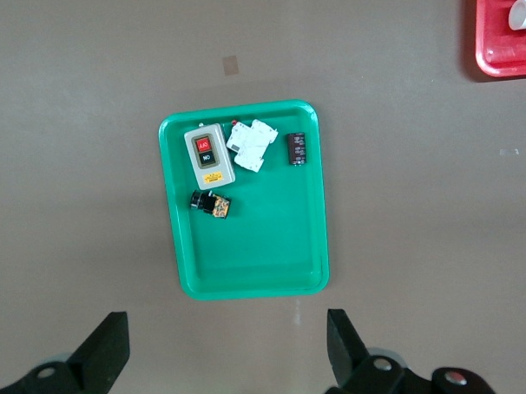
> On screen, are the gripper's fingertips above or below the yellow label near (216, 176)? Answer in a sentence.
The gripper's fingertips appear below the yellow label near (216, 176) in the photo.
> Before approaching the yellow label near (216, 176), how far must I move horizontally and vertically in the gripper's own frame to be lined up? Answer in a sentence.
The in-plane displacement from the gripper axis to the yellow label near (216, 176) amounts to 46 mm left and 50 mm up.
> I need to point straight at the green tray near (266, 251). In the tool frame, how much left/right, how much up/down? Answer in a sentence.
The alignment correction needed for the green tray near (266, 251) in gripper coordinates is 38 mm right and 88 mm down.
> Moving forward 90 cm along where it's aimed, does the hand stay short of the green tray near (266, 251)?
No.
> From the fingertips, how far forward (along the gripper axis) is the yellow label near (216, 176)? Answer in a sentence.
To be level with the yellow label near (216, 176), the gripper must still advance 383 mm.
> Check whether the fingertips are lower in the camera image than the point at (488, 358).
No.
